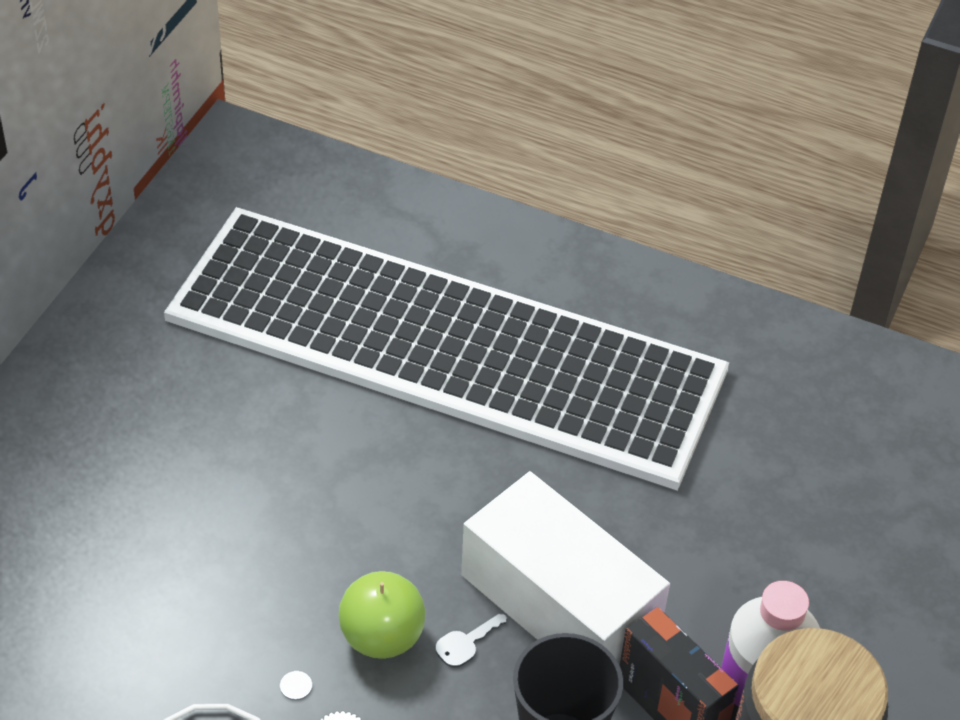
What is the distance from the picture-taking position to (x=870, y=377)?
5.221 ft

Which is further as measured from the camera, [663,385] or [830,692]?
[663,385]

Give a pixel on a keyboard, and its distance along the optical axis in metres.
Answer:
(453,346), 1.575 metres

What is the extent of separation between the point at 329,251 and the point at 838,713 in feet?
2.05

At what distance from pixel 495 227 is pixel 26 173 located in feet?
1.32

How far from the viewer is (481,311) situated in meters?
1.60

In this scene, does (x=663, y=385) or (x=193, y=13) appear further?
(x=193, y=13)

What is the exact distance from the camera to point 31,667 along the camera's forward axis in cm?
138.9

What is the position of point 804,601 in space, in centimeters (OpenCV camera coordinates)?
(21.0, 15.7, 129.0)

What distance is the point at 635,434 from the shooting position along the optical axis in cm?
152.7

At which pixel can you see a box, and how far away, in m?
(673, 673), 1.323 m

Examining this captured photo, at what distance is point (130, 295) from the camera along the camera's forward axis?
5.317 ft

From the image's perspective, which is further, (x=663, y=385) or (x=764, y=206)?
(x=764, y=206)

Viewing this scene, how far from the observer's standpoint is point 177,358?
5.179 ft

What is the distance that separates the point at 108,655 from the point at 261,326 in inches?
12.21

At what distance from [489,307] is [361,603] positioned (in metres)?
0.33

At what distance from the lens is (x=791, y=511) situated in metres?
1.50

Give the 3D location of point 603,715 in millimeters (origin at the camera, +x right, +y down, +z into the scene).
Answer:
(80, 229, 1283)

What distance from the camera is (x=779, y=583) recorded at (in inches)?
51.13
